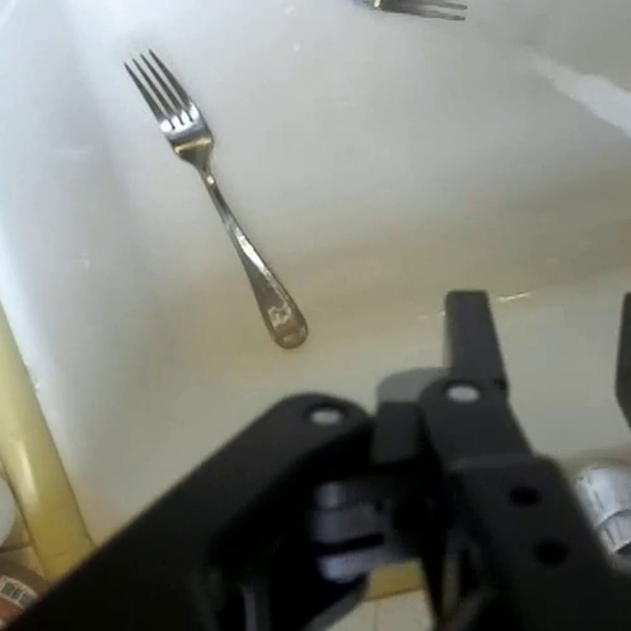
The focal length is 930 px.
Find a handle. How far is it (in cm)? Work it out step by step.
Location: (280, 313)
Opposite edges: (204, 181), (298, 346)
Apparent size = sqrt((298 - 204)**2 + (346 - 181)**2) = 190 px
True size ~ 12.8 cm
Depth = focal length * true size / apparent size = 930 * 12.8 / 190 = 62.7 cm
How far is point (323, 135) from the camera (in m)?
0.606
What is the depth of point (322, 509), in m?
0.115
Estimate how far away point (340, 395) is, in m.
0.641
